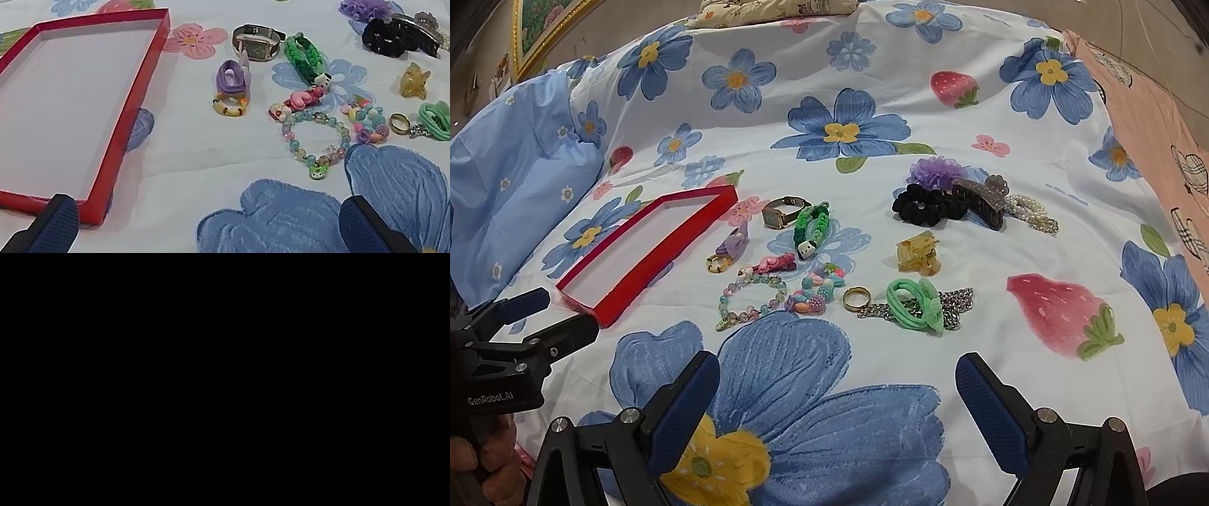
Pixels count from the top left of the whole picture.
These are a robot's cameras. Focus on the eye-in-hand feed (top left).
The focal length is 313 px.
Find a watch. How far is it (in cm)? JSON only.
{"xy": [257, 43], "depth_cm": 33.4}
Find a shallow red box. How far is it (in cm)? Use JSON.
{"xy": [142, 72], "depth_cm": 29.1}
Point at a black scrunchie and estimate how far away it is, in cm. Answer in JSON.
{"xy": [390, 36], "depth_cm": 36.1}
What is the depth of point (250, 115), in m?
0.273
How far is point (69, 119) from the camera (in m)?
0.279
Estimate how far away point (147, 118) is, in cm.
27.2
